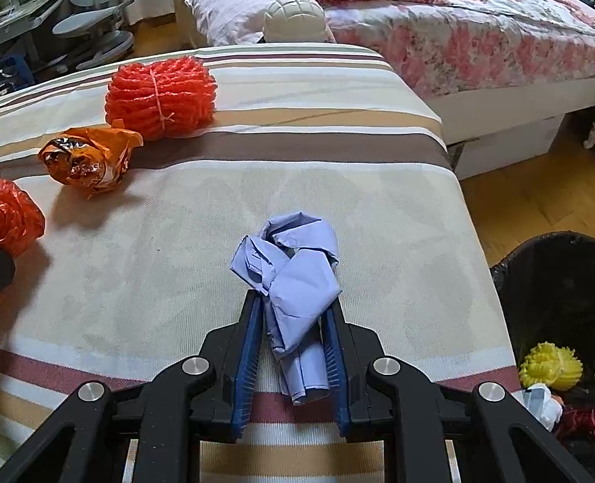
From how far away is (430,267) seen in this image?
5.85 inches

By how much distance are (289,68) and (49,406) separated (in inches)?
11.31

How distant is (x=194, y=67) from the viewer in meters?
0.20

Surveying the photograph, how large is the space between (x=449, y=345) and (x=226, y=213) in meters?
0.12

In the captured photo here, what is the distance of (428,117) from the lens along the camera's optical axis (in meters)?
0.23

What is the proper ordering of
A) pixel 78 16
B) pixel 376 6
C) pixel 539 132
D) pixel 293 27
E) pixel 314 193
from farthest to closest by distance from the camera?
pixel 78 16
pixel 539 132
pixel 376 6
pixel 293 27
pixel 314 193

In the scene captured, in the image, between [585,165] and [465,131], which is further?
[585,165]

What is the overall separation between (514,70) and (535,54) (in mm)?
97

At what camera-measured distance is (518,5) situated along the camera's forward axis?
23.78 inches

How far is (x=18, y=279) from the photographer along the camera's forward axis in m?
0.14

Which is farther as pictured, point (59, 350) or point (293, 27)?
point (293, 27)

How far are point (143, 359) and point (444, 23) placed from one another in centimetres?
69.3

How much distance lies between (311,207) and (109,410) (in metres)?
0.13

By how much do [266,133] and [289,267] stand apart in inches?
4.65

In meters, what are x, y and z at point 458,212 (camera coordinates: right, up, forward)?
(0.086, 0.015, 0.169)

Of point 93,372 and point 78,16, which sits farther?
point 78,16

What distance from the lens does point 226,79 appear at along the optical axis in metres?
0.26

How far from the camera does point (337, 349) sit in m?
0.09

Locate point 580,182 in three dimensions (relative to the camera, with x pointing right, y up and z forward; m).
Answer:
(1.210, 0.223, 1.083)

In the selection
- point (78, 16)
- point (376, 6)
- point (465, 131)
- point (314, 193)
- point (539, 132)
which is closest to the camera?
point (314, 193)

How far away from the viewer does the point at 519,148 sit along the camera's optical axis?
1063 millimetres

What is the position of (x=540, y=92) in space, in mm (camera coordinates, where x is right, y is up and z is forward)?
(758, 446, 797)

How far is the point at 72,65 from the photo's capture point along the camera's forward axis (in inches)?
67.20
